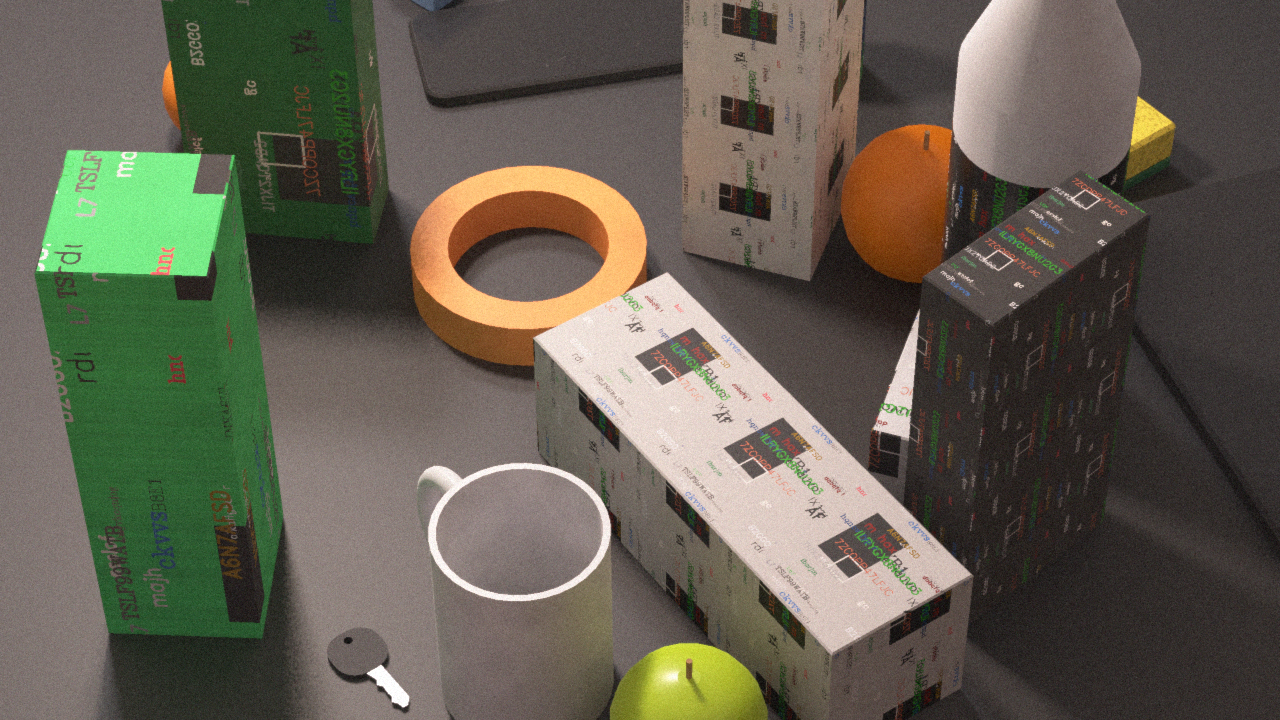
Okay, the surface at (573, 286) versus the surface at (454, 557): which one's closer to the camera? surface at (454, 557)
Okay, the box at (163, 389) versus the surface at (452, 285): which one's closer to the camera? box at (163, 389)
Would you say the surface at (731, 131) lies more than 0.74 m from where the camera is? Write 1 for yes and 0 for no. 1
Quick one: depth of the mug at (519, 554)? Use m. 1.28
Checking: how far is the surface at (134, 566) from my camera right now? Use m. 1.27
